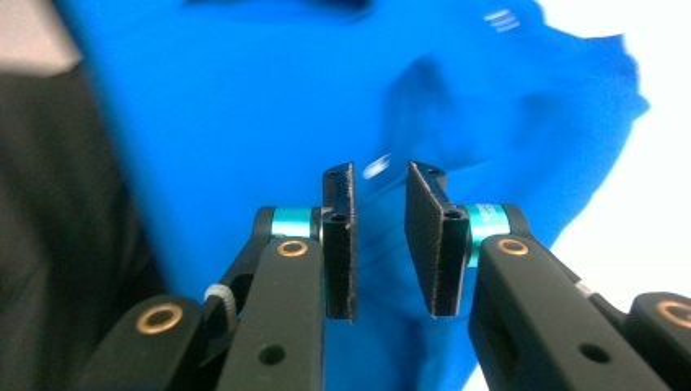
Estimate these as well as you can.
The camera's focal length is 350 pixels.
Query: How far from the blue cloth @ column 245, row 123 is pixel column 67, row 106?
Result: 25.9 cm
Query: How far from pixel column 569, row 352 is pixel column 590, row 48?
Result: 20.5 cm
Query: How far from pixel column 64, row 276 is pixel column 140, row 290?
Result: 7.9 cm
Query: How far from pixel column 43, row 238 is pixel column 649, row 302?
Result: 34.1 cm
Query: What's the camera depth reading for the blue cloth @ column 245, row 123?
Result: 17.1 cm
Query: If I'm looking through this camera, how far away is pixel column 43, row 238?
Result: 26.1 cm
Query: How far is pixel column 569, row 352 from where the picture was taken?
Result: 5.0 cm
Query: Check whether the distance from the camera to pixel column 67, row 106 exceeds 20 cm.
Result: Yes
